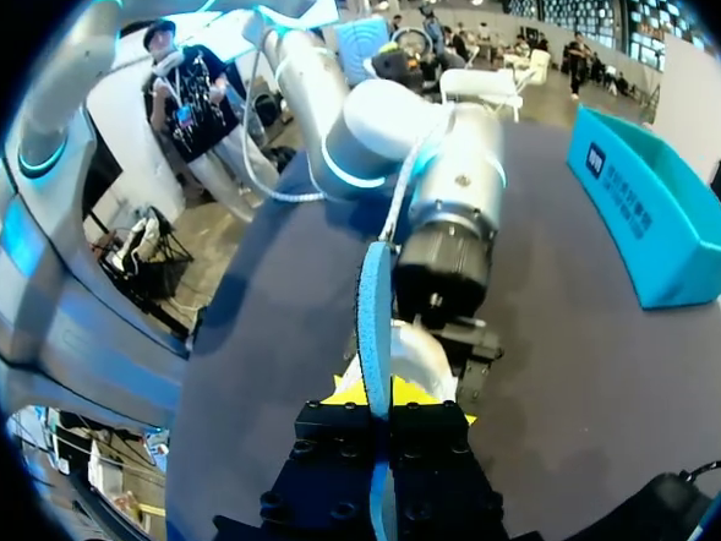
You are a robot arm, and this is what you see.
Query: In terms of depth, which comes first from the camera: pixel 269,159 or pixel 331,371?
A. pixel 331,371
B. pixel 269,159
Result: A
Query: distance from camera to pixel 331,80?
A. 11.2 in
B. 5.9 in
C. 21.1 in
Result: A
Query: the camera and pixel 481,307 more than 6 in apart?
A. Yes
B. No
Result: A
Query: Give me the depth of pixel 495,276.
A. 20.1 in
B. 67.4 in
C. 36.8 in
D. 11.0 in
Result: D
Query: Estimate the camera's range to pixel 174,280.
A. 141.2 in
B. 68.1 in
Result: B
